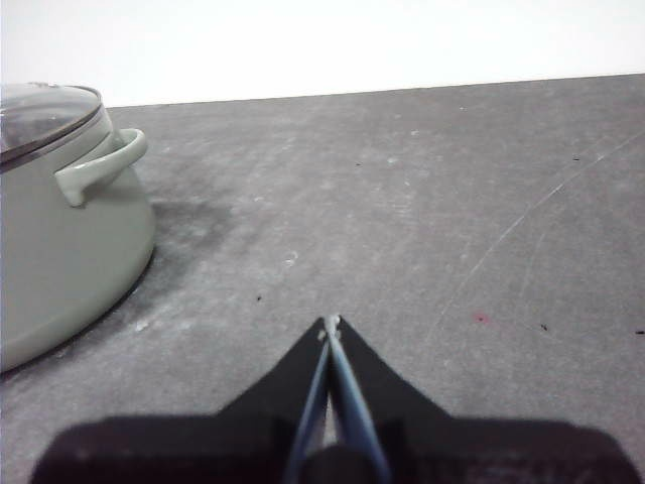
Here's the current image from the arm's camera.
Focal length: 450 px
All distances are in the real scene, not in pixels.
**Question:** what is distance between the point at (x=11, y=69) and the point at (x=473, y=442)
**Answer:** Approx. 1.140 meters.

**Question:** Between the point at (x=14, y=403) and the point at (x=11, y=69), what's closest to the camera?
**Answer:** The point at (x=14, y=403).

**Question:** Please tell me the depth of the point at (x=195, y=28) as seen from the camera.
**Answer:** Approx. 0.779 meters.

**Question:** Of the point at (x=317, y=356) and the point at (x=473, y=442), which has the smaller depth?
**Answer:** The point at (x=473, y=442).

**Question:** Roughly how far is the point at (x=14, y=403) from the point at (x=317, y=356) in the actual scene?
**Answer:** Approx. 0.280 meters.

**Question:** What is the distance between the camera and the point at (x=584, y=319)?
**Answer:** Approx. 0.283 meters.

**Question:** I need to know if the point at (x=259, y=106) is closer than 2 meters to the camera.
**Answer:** Yes.

